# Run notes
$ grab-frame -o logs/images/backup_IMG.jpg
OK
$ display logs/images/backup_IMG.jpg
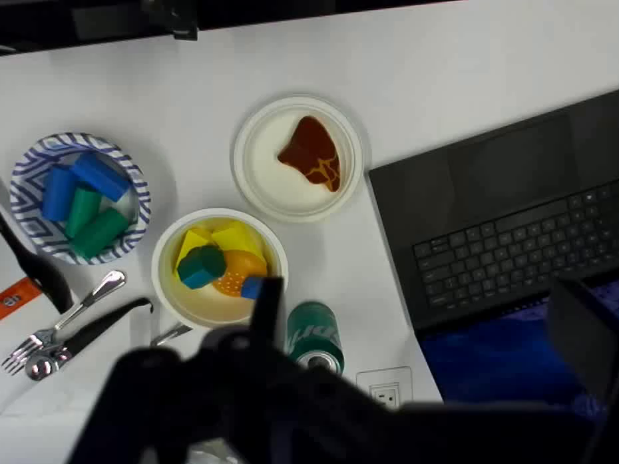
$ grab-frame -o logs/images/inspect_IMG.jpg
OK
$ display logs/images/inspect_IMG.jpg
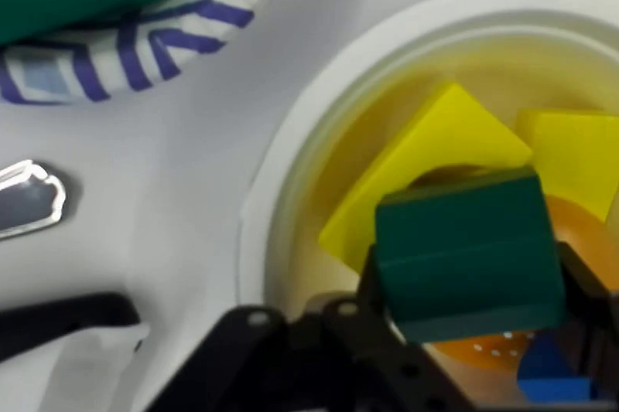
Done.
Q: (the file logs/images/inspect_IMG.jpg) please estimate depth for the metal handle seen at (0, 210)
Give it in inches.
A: The metal handle seen at (0, 210) sits about 7.2 inches away.
